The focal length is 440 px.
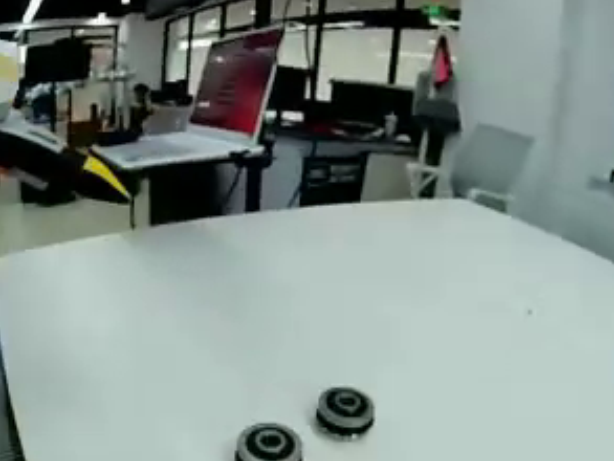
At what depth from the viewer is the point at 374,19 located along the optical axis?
12.542 feet

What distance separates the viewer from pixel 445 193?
253.9cm

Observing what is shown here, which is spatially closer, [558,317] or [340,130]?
[558,317]

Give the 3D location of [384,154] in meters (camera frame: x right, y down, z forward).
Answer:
(0.434, -0.439, 2.462)

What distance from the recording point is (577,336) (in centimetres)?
50.3

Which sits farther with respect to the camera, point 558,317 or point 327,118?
point 327,118

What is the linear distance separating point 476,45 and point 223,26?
317.4cm

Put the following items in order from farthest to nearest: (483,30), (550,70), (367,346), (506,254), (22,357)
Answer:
(483,30)
(550,70)
(506,254)
(367,346)
(22,357)

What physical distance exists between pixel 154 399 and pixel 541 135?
2.421m

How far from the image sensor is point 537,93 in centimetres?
215.4

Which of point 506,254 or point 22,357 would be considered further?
point 506,254

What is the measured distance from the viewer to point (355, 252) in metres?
0.674

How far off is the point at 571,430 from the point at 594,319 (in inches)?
12.63

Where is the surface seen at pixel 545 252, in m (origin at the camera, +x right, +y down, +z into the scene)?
(0.518, 0.027, 0.868)

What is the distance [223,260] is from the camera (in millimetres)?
577

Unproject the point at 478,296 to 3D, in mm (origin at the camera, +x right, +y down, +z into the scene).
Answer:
(238, 84, 577)

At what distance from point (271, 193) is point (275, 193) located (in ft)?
0.072

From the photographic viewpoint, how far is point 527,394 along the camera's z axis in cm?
36.4

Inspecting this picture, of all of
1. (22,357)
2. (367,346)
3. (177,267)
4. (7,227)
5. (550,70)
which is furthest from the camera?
(7,227)

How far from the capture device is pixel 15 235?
8.355 ft

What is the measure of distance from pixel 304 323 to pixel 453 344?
0.160 m

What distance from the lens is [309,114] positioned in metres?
2.775

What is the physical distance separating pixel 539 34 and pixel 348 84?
5.505ft
